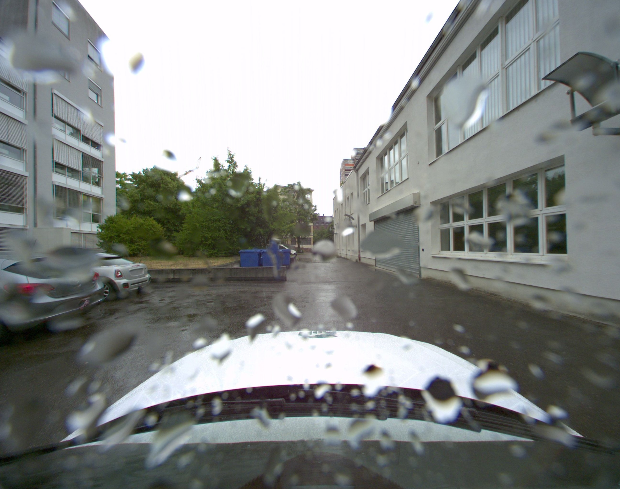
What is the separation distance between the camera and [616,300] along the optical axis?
3853 millimetres

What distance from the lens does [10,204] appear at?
42.0ft

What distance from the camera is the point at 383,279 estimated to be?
9640 millimetres

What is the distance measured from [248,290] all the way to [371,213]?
1041 centimetres

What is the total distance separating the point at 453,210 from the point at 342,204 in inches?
790

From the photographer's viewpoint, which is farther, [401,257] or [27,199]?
[27,199]

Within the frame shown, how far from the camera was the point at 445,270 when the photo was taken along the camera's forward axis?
846cm

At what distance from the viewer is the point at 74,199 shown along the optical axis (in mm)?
17212

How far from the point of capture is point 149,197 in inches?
1157

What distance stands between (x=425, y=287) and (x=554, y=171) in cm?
428

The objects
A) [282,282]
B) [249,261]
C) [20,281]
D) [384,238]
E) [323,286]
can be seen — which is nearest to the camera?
[20,281]

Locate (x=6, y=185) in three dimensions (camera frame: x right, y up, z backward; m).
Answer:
(-16.93, 3.16, -12.77)

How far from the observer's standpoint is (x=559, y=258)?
16.3ft

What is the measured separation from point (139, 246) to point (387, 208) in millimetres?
17342

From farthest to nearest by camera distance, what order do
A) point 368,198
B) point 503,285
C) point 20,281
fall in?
point 368,198
point 503,285
point 20,281

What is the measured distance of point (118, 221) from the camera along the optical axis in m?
16.7

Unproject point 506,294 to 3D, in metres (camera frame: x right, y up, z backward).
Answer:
(4.94, -1.30, -5.96)

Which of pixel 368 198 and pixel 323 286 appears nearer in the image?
pixel 323 286

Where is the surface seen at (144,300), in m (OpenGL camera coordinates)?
(-5.18, -1.72, -7.07)

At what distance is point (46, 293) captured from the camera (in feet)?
13.3

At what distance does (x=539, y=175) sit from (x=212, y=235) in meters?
17.0

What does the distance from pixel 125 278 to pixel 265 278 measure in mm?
4376

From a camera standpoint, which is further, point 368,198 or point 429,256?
point 368,198
